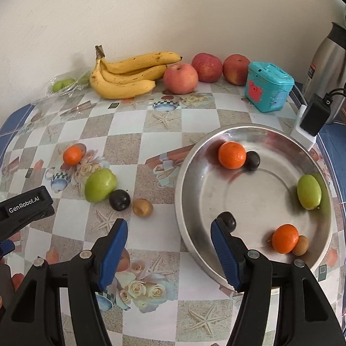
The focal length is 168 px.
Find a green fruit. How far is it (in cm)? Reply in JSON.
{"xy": [308, 191], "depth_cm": 16.9}
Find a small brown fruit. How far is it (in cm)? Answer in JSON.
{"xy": [300, 246], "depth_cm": 14.9}
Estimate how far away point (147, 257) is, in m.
0.189
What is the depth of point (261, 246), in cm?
17.7
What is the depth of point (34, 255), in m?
0.192
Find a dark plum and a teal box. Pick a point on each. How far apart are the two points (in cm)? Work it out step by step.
Dark plum: pixel (119, 200), depth ≈ 20.6 cm
Teal box: pixel (268, 86), depth ≈ 22.8 cm
Gap across the image ≈ 31.0 cm
Depth gap = 22.8 − 20.6 = 2.2 cm
Straight-line distance = √(gap across the image² + depth gap²) = √(31.0² + 2.2²) = 31.1 cm
